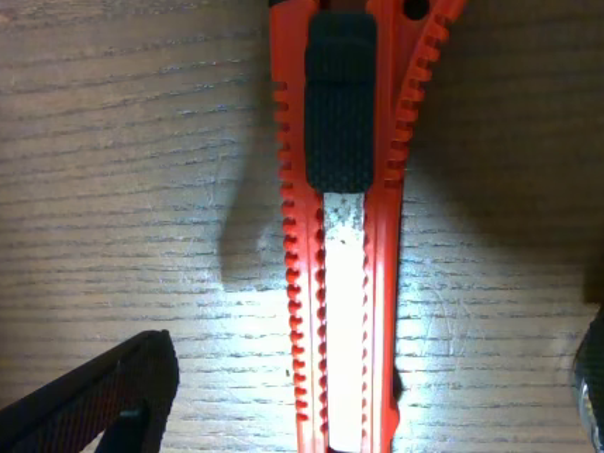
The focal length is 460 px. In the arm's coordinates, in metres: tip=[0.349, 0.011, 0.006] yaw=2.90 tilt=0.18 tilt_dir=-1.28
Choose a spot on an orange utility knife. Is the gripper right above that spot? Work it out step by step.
Orange utility knife: pixel (368, 2)
Where the gripper would land: (373, 331)
Error right in the picture ≈ -0.001 m
Error up in the picture ≈ 0.071 m
Picture right, in the arm's axes = (cos(yaw), sin(yaw)) = (cos(2.90), sin(2.90)) = (-0.971, 0.239)
Picture up, in the arm's axes = (-sin(yaw), cos(yaw)) = (-0.239, -0.971)
Move = error right · picture right + error up · picture up = -0.001 · (-0.971, 0.239) + 0.071 · (-0.239, -0.971) = (-0.016, -0.069) m
Target = tip + move = (0.349, 0.011) + (-0.016, -0.069) = (0.333, -0.058) m
Length of the move = √((-0.016)² + (-0.069)²) = 0.071 m
Lined up (within 0.02 m)? 0.071 ≥ 0.02, so no
